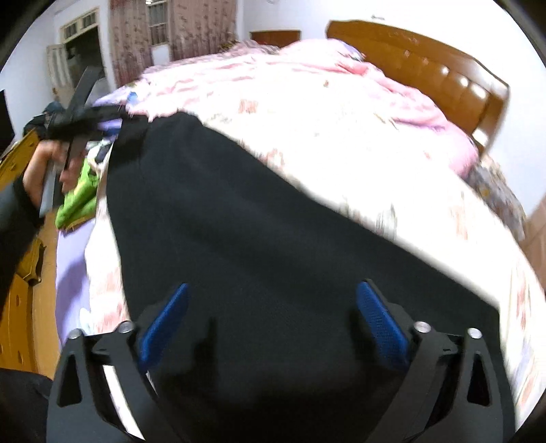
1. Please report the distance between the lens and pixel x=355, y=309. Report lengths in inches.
It's about 6 in away.
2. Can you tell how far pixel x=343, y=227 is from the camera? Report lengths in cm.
Depth: 21 cm.
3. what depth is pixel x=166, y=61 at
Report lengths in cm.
The depth is 261 cm.
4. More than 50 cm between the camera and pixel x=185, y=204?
no
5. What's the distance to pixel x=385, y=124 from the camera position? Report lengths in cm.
Roughly 39 cm from the viewpoint.
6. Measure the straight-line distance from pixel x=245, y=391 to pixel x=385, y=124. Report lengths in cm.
52 cm or so.
